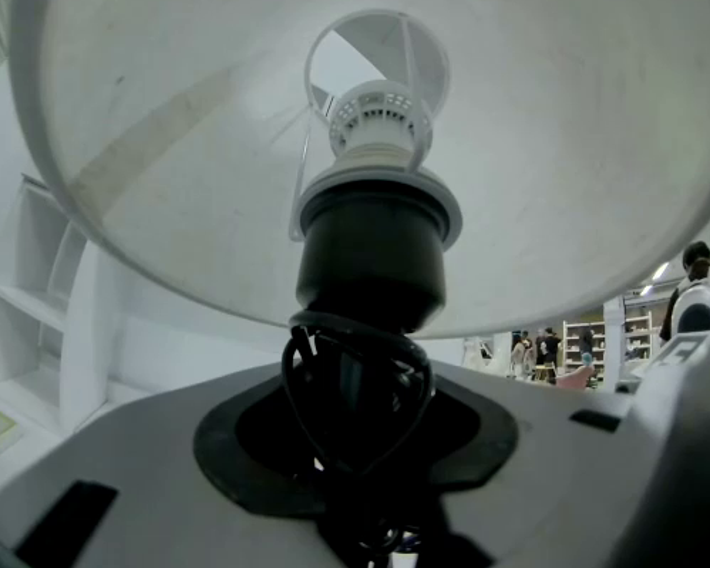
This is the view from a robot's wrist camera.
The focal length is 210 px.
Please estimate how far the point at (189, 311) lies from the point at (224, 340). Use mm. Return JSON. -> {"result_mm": 138}
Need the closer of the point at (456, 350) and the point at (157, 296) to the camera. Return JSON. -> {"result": "point at (157, 296)"}
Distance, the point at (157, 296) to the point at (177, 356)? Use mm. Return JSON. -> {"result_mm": 187}
